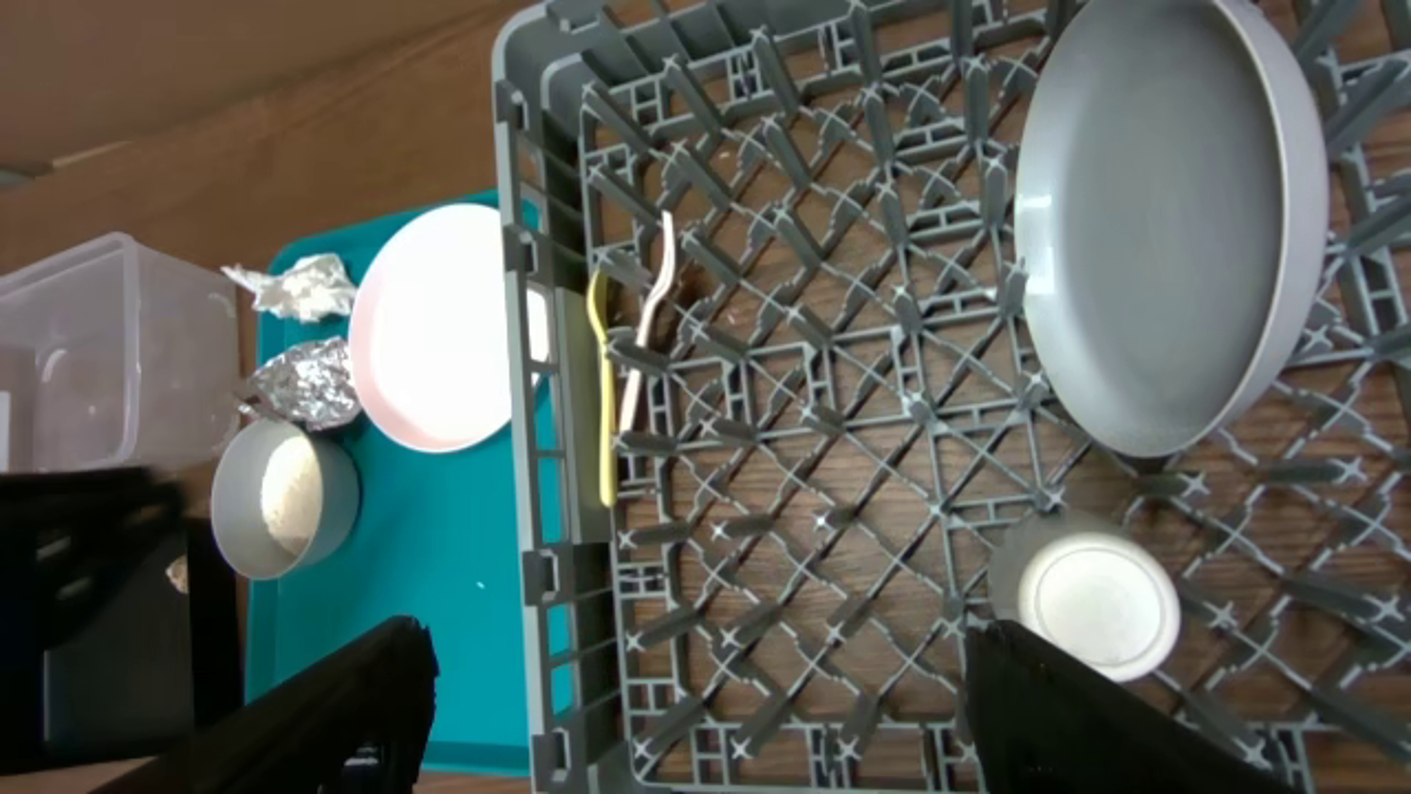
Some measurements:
Question: How far should the jaws open to grab the silver foil wrapper at x=300, y=384? Report lengths in millimeters. Roughly is fine.
Answer: roughly 72 millimeters

Question: Depth to the silver foil wrapper at x=300, y=384, please. Report lengths in millimeters. Roughly is fine.
Answer: roughly 559 millimeters

Question: How far do you reckon the teal tray at x=424, y=563 is from the silver foil wrapper at x=300, y=384? Report lengths in millimeters. Roughly is fine.
Answer: roughly 174 millimeters

